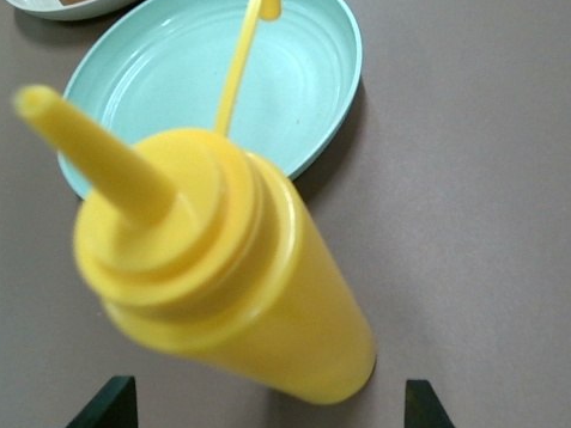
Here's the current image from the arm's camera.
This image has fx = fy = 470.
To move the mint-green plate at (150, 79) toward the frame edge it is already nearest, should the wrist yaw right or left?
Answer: Right
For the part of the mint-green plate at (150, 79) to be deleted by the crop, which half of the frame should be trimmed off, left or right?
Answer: Left
